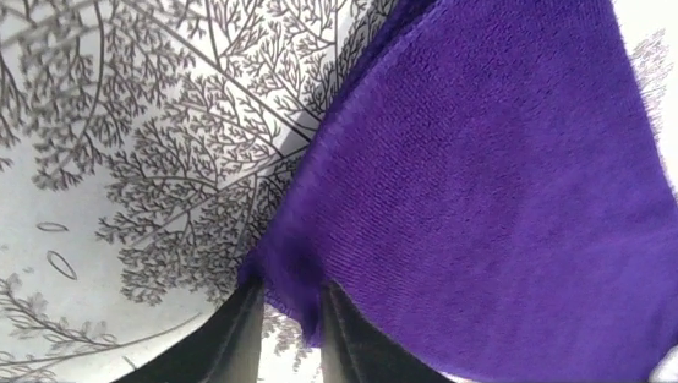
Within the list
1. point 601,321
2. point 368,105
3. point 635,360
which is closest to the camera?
point 368,105

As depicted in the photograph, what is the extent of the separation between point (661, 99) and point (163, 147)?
9.94 inches

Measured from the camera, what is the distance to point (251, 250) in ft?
0.463

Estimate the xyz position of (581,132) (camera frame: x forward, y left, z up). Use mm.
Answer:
(224, -99, 24)

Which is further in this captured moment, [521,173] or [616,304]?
[616,304]

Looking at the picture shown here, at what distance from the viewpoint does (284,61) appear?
12.4 cm

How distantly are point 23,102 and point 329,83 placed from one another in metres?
0.070

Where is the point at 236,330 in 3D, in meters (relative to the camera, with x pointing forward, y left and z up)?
(0.109, 0.022, -0.029)

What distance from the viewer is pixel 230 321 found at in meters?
0.110

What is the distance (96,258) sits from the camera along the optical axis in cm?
11.3

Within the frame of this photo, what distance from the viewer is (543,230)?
0.795 feet

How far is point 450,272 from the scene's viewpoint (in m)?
0.208

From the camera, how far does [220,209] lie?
12.9cm

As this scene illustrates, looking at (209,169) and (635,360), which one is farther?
(635,360)

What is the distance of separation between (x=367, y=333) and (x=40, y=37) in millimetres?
82

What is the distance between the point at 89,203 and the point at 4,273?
2.2 centimetres

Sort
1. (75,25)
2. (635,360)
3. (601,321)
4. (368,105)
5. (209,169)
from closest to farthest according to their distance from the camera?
1. (75,25)
2. (209,169)
3. (368,105)
4. (601,321)
5. (635,360)

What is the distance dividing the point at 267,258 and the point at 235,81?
0.050m

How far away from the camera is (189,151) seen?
11.7 cm

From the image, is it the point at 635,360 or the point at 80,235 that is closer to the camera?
the point at 80,235

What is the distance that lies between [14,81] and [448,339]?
0.647 ft

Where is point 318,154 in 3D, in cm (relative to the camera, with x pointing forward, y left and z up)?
(13.9, 0.6, 1.0)

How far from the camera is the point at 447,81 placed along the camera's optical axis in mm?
159
